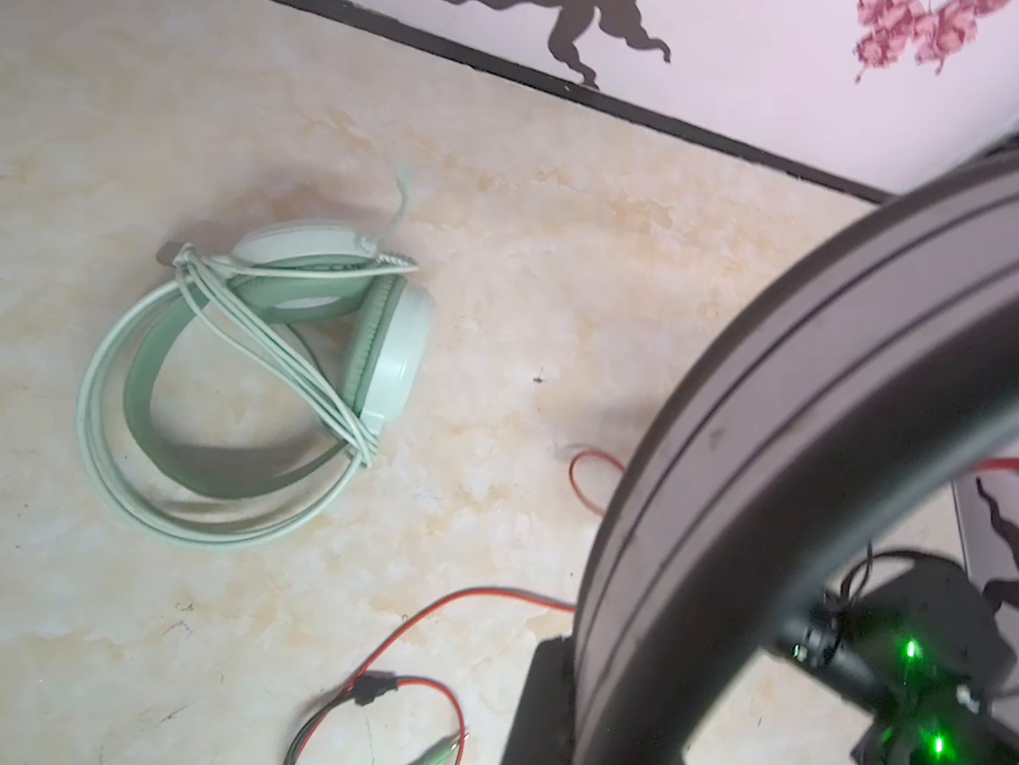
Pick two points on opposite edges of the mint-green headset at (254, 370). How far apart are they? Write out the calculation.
True size ≈ 22.2 cm
Endpoints: (158, 534), (341, 224)
Apparent size = √((341 - 158)² + (534 - 224)²) = 360 px
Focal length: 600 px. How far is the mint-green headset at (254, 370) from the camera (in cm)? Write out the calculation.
Distance = focal length · true size / apparent size = 600 · 22.2 / 360 = 37.0 cm
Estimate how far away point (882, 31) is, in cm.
64.5
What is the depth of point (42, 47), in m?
0.437
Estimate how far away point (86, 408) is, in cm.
38.4
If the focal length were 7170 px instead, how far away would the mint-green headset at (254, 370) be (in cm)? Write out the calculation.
Distance = focal length · true size / apparent size = 7170 · 22.2 / 360 = 442.1 cm
